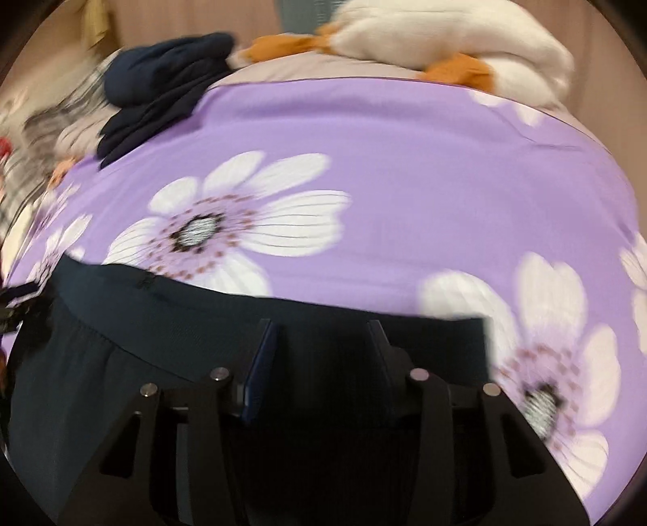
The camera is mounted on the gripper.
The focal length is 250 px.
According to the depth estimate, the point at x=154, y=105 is 272 mm from the camera.
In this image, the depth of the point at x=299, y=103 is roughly 281 mm.
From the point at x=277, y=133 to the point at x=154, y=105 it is 239 mm.
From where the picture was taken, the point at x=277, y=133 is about 281 mm away.
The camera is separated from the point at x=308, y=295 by 150 mm.
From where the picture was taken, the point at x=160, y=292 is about 151 mm away.
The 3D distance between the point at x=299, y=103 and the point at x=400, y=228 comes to 232 mm.
